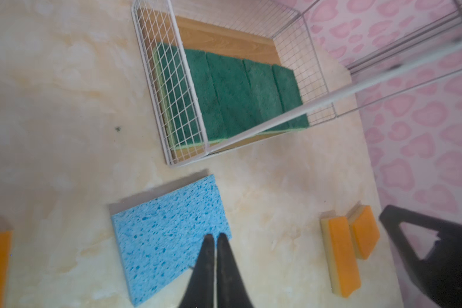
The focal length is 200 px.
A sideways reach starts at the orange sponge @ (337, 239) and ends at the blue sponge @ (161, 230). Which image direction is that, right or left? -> left
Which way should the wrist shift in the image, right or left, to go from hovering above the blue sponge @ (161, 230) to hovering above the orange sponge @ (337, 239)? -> right
